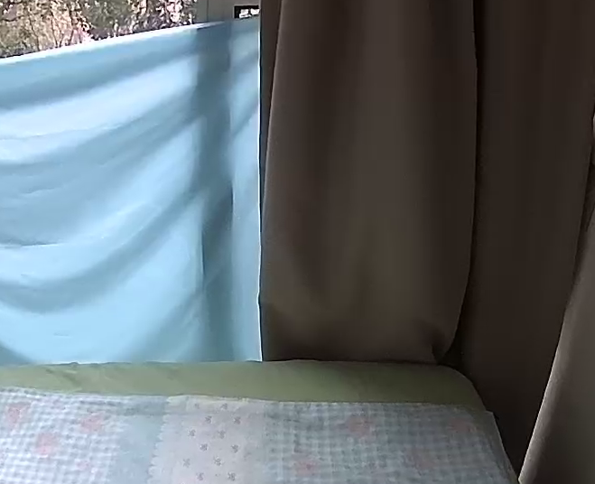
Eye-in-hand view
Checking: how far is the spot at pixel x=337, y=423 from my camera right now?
85.2 centimeters

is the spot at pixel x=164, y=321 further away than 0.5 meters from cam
Yes

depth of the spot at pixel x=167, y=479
73.8 centimeters

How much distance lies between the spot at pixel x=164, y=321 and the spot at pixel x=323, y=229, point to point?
50.2 centimeters

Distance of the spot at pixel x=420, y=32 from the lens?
78.3 centimeters

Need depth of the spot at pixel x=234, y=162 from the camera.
113.4 centimeters

